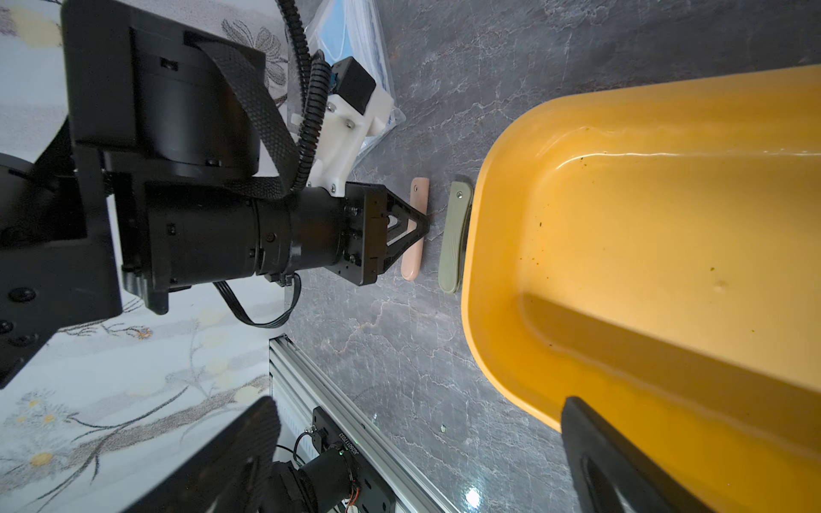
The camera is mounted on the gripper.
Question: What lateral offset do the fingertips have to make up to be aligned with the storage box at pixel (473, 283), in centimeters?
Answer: 3.6 centimeters right

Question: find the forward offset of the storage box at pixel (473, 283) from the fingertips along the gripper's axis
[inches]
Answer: 4.0 inches

